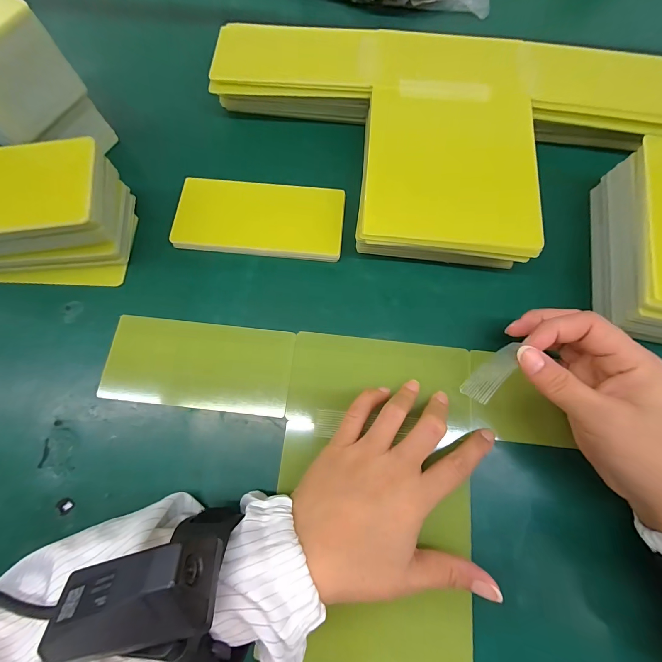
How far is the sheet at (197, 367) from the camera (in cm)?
24.9
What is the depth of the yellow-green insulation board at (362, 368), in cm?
24.6
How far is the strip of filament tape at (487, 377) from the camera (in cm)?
21.5
